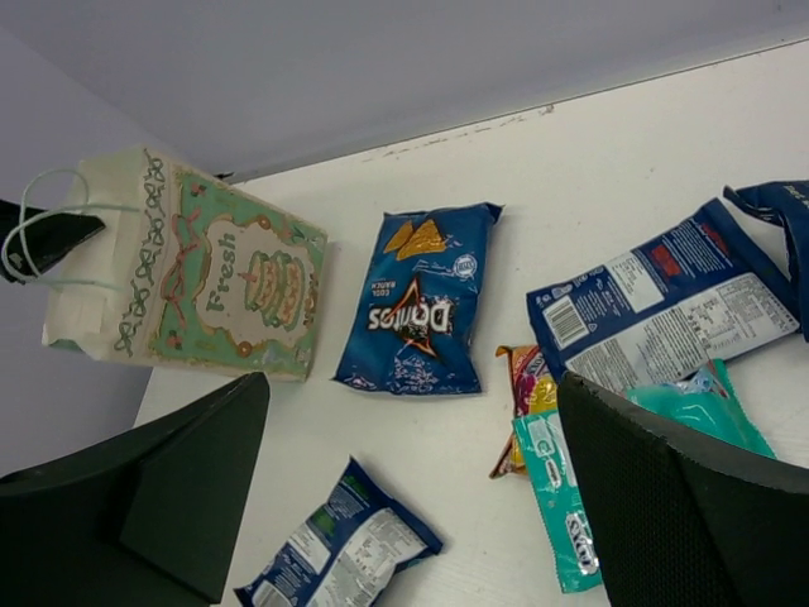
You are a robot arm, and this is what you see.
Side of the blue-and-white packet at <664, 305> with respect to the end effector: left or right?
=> Right.
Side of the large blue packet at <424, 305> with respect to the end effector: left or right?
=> Right.
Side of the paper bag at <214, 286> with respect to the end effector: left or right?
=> Left.
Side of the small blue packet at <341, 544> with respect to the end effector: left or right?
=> Left.
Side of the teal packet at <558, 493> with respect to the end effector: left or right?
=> Right.
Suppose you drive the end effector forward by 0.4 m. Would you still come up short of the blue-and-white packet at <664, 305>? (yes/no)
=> No.
